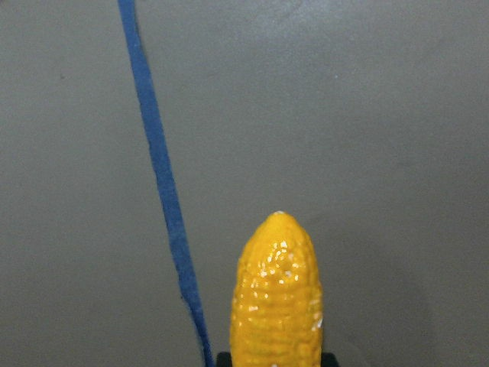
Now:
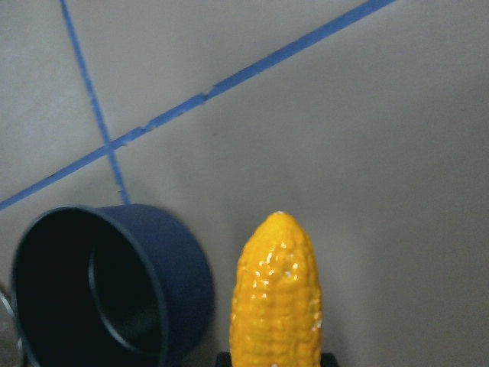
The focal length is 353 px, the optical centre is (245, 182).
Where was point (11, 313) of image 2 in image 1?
out of view
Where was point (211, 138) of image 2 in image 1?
out of view
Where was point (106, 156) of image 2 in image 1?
out of view
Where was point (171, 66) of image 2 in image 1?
out of view
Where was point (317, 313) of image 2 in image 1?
moved
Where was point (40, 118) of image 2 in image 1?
out of view
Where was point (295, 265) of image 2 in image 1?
moved
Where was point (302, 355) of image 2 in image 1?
moved
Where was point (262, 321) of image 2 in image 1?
moved
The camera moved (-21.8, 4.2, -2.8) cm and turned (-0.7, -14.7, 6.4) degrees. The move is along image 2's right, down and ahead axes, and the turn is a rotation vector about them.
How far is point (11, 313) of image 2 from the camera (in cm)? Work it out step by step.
Match in image 1: out of view, so can't triangulate
Depth ≈ 46.5 cm
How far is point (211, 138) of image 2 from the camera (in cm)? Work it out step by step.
Match in image 1: out of view, so can't triangulate
Depth ≈ 33.4 cm
